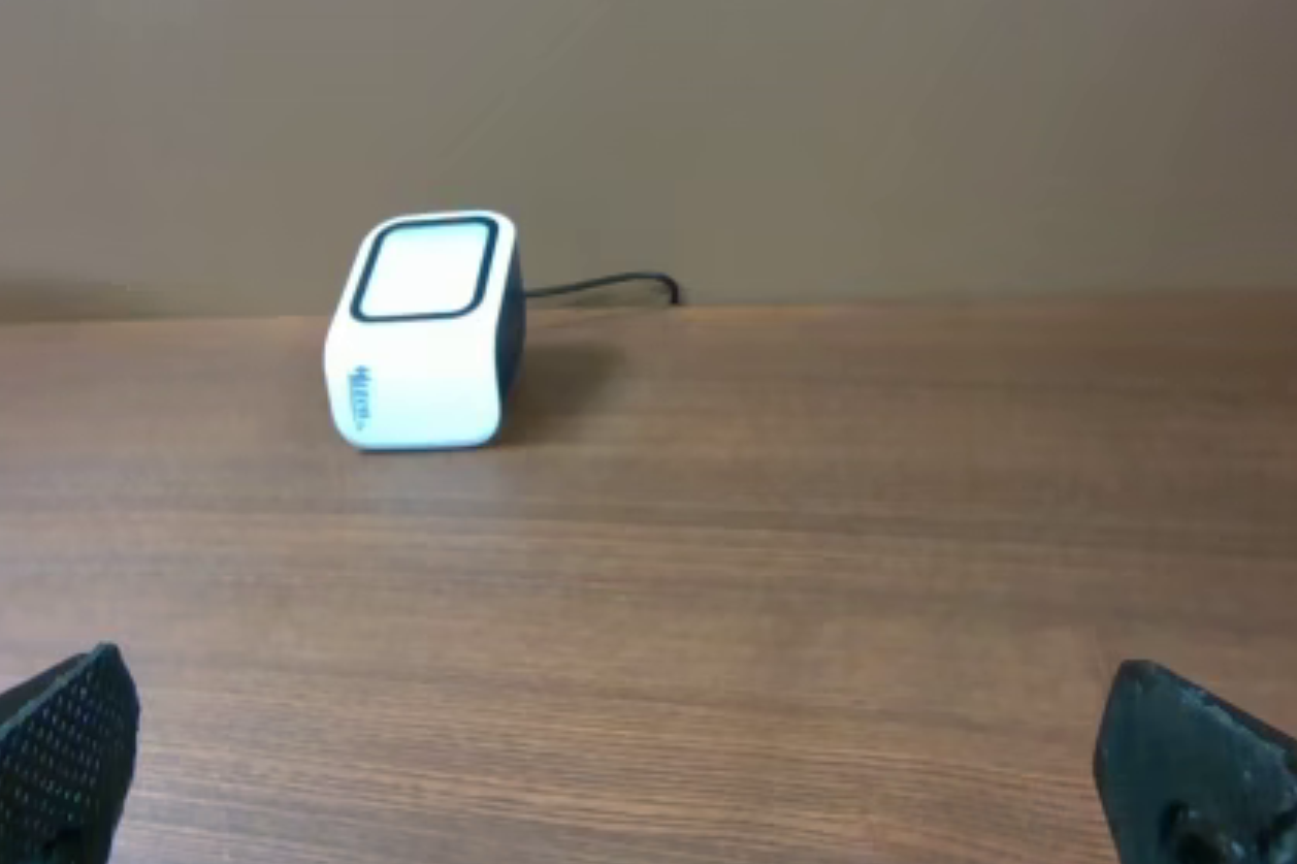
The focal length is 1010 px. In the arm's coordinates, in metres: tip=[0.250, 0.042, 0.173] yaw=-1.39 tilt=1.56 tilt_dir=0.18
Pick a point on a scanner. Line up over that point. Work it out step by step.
Scanner: pixel (422, 339)
Spot straight below the gripper: below the picture
Error right in the picture ≈ -0.112 m
Error up in the picture ≈ 0.379 m
Picture right, in the arm's axes = (cos(yaw), sin(yaw)) = (cos(-1.39), sin(-1.39)) = (0.180, -0.984)
Picture up, in the arm's axes = (-sin(yaw), cos(yaw)) = (0.984, 0.180)
Move = error right * picture right + error up * picture up = -0.112 * (0.180, -0.984) + 0.379 * (0.984, 0.180) = (0.353, 0.178) m
New position = tip + move = (0.250, 0.042) + (0.353, 0.178) = (0.603, 0.220) m
Length of the move = sqrt(0.353^2 + 0.178^2) = 0.395 m
Lined up to begin with (within 0.02 m)? 0.395 >= 0.02, so no
